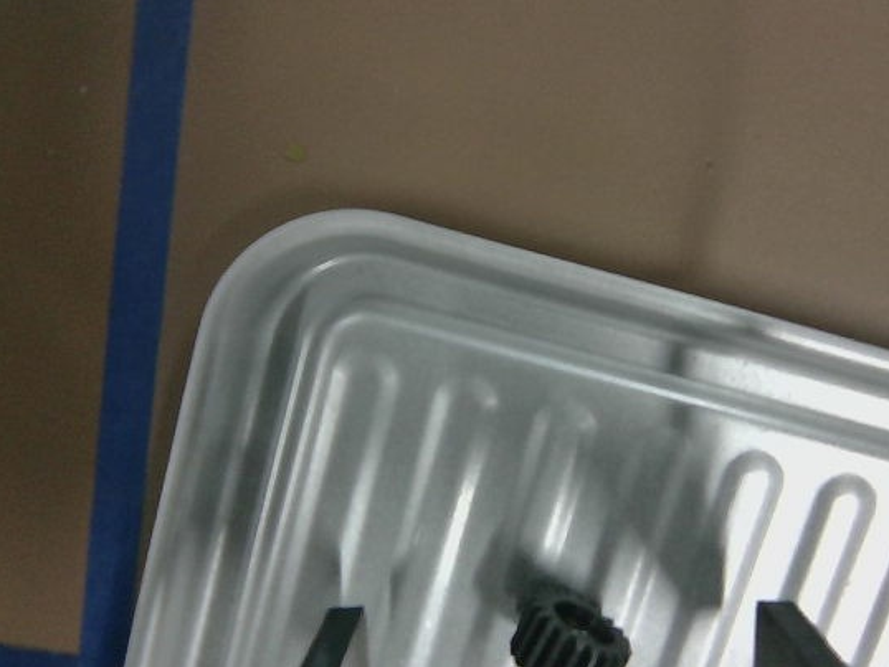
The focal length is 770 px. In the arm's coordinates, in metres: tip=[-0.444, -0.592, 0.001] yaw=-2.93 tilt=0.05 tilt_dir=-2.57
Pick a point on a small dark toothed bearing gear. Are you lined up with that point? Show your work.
Small dark toothed bearing gear: pixel (569, 649)
Going straight down, the gripper lands at: (557, 633)
Error right in the picture: about -0.001 m
Error up in the picture: about 0.006 m (as if seen from straight overhead; perspective puts the point's pixel below the landing spot)
Picture right, in the arm's axes = (cos(yaw), sin(yaw)) = (cos(-2.93), sin(-2.93)) = (-0.978, -0.210)
Picture up, in the arm's axes = (-sin(yaw), cos(yaw)) = (0.210, -0.978)
Move = error right * picture right + error up * picture up = -0.001 * (-0.978, -0.210) + 0.006 * (0.210, -0.978) = (0.002, -0.006) m
Target = tip + move = (-0.444, -0.592) + (0.002, -0.006) = (-0.442, -0.598) m
Distance to move = sqrt(0.002^2 + (-0.006)^2) = 0.006 m
Lined up (within 0.02 m)? 0.006 < 0.02, so yes
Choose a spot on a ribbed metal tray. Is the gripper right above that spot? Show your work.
Ribbed metal tray: pixel (433, 415)
Going straight down, the gripper lands at: (557, 633)
Error right in the picture: about -0.025 m
Error up in the picture: about 0.047 m
Picture right, in the arm's axes = (cos(yaw), sin(yaw)) = (cos(-2.93), sin(-2.93)) = (-0.978, -0.210)
Picture up, in the arm's axes = (-sin(yaw), cos(yaw)) = (0.210, -0.978)
Move = error right * picture right + error up * picture up = -0.025 * (-0.978, -0.210) + 0.047 * (0.210, -0.978) = (0.034, -0.041) m
Target = tip + move = (-0.444, -0.592) + (0.034, -0.041) = (-0.410, -0.633) m
Distance to move = sqrt(0.034^2 + (-0.041)^2) = 0.053 m
Lined up (within 0.02 m)? 0.053 >= 0.02, so no
